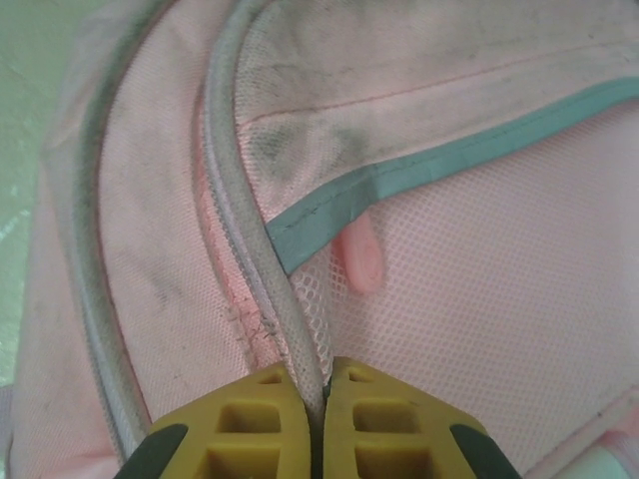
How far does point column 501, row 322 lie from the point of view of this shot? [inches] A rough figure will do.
around 5 inches
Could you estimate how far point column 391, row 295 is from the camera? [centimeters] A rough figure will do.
around 11 centimeters
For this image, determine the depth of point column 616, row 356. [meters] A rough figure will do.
around 0.13 meters
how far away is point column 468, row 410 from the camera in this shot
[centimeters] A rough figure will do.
around 11 centimeters
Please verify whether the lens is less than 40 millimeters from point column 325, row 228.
no
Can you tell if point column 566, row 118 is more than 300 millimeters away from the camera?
no
